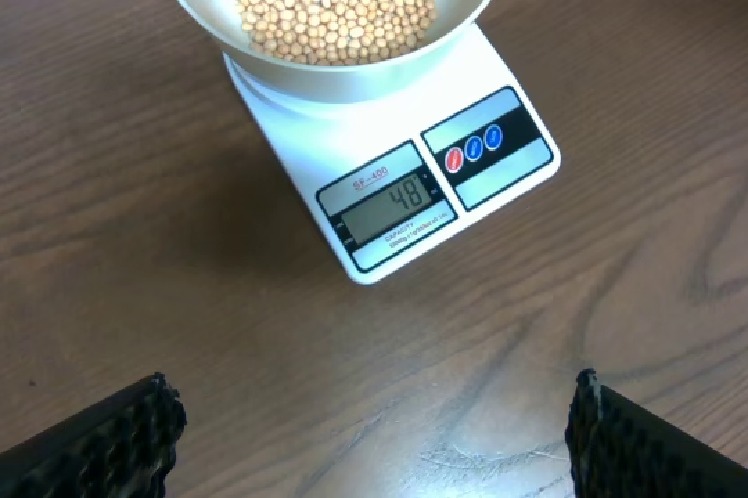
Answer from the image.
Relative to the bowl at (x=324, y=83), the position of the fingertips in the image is lower.
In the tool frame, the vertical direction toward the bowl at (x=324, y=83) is up.
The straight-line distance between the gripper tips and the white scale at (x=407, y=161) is 0.197 meters.
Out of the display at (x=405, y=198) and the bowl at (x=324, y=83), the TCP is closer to the bowl.
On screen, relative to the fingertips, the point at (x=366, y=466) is lower.
